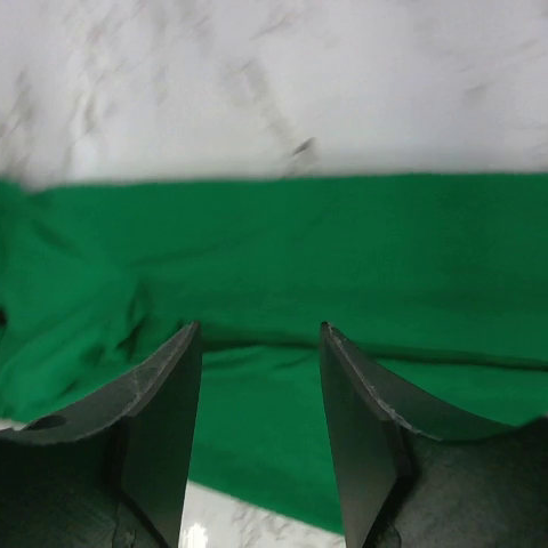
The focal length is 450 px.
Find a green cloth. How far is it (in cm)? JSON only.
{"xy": [430, 267], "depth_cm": 23.6}
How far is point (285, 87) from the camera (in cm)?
27.4
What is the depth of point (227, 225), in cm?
29.4
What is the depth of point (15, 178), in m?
0.399
